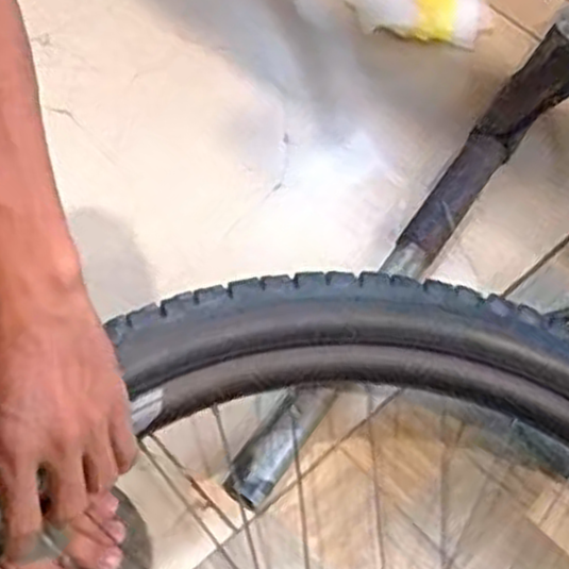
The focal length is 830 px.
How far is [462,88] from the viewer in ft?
2.722

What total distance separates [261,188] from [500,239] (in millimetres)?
229

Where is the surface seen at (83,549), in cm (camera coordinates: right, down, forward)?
(-13.6, 18.0, 57.4)

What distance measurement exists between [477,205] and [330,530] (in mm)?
341

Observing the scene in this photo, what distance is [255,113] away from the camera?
847 mm

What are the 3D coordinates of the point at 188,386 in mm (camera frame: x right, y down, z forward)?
(-62, 67, 551)

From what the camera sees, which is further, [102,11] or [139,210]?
[102,11]

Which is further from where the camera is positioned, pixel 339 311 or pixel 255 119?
pixel 255 119

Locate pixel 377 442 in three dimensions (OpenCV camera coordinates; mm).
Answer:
(73, 124, 647)

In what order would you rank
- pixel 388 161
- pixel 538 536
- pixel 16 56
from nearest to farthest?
pixel 16 56 < pixel 538 536 < pixel 388 161

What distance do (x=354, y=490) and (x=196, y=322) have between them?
18.5 centimetres

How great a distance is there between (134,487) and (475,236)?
37.0cm

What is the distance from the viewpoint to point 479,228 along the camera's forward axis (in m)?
0.764

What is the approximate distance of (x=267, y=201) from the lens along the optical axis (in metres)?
0.789

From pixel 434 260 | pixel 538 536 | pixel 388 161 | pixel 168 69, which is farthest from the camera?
pixel 168 69

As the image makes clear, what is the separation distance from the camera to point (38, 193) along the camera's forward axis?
476mm

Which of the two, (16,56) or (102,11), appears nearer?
(16,56)

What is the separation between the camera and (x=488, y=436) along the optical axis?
25.54 inches

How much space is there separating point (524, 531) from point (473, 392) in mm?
122

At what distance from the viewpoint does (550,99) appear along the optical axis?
29.86 inches

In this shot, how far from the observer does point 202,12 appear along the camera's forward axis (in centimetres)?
93.3

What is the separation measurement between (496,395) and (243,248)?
287mm

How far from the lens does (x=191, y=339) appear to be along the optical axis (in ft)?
1.831
